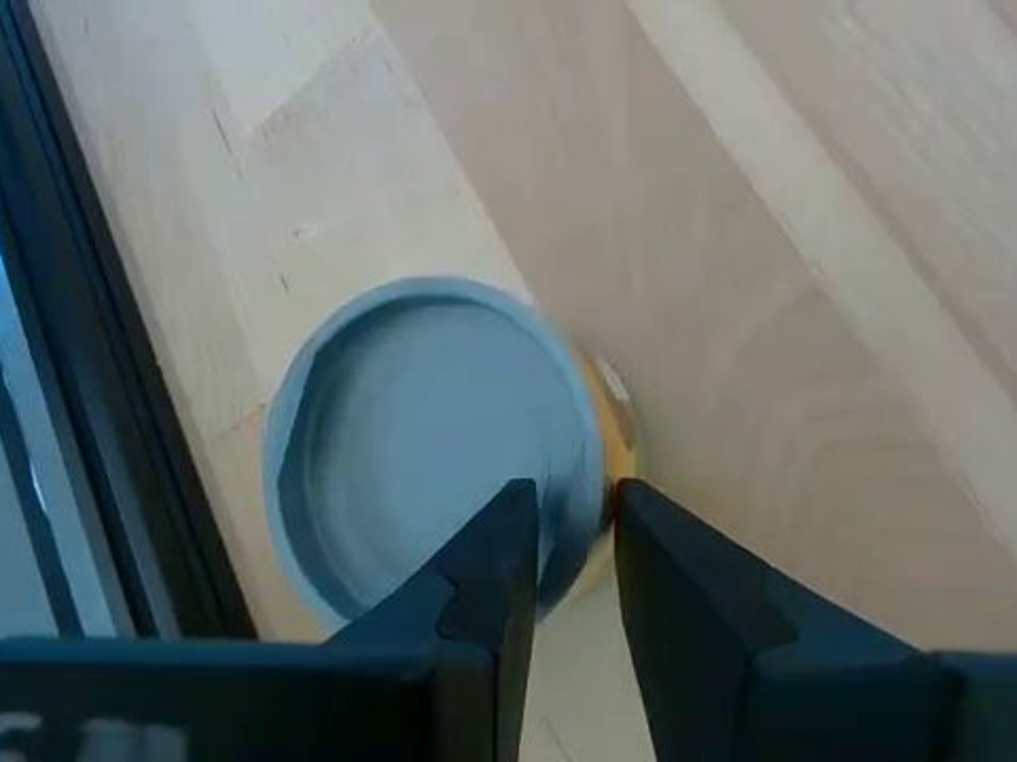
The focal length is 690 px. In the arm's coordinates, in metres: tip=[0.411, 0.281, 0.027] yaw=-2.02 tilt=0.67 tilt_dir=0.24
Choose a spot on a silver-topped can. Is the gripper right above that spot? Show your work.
Silver-topped can: at (429, 434)
Spot straight below the gripper: (571, 508)
Error right in the picture ≈ -0.026 m
Error up in the picture ≈ 0.013 m
Picture right, in the arm's axes = (cos(yaw), sin(yaw)) = (cos(-2.02), sin(-2.02)) = (-0.434, -0.901)
Picture up, in the arm's axes = (-sin(yaw), cos(yaw)) = (0.901, -0.434)
Move = error right * picture right + error up * picture up = -0.026 * (-0.434, -0.901) + 0.013 * (0.901, -0.434) = (0.023, 0.018) m
Goal = tip + move = (0.411, 0.281) + (0.023, 0.018) = (0.434, 0.299) m
Distance to move = sqrt(0.023^2 + 0.018^2) = 0.029 m
Lined up (within 0.02 m)? 0.029 >= 0.02, so no
